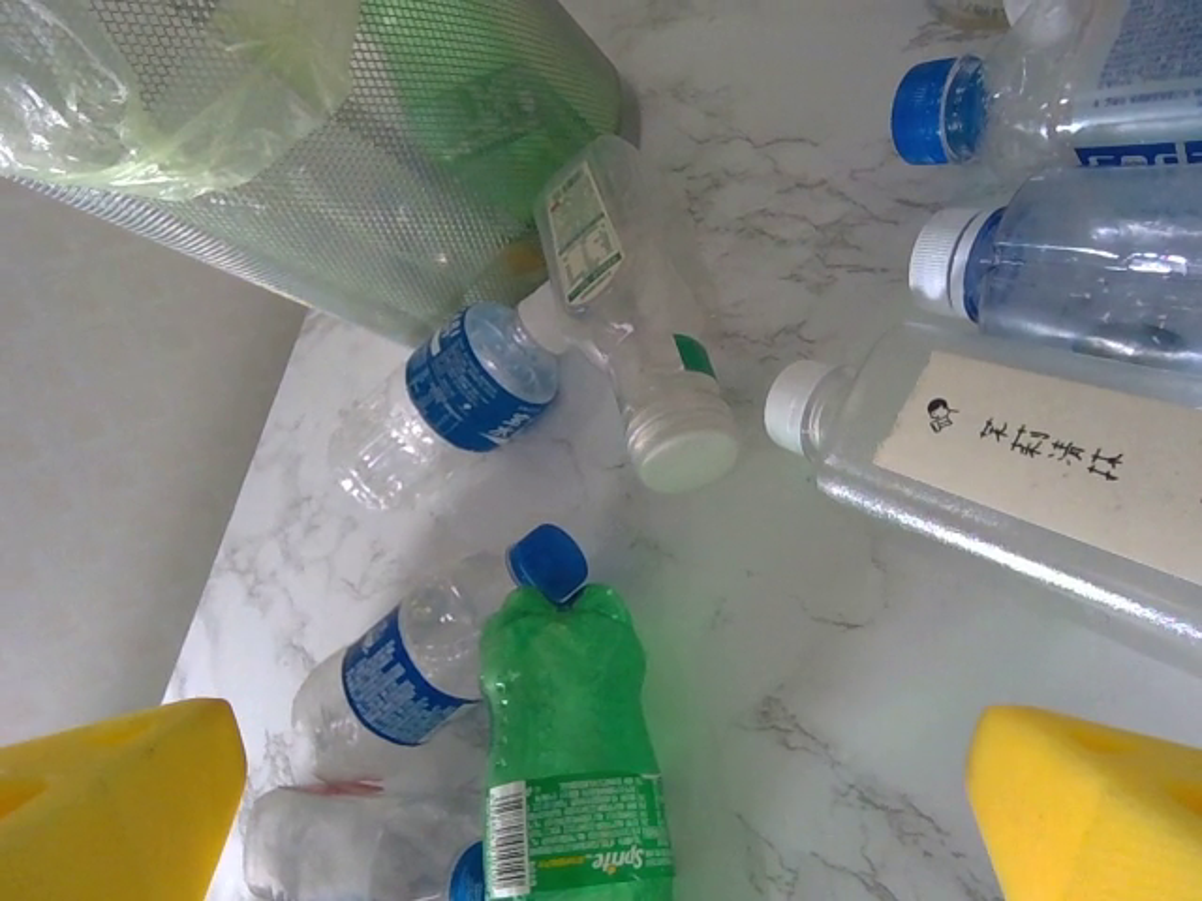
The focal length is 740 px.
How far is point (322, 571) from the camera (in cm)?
48.9
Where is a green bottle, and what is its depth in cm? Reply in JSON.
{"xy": [573, 824], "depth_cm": 21.9}
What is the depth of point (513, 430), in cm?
37.1
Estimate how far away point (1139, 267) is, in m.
0.169
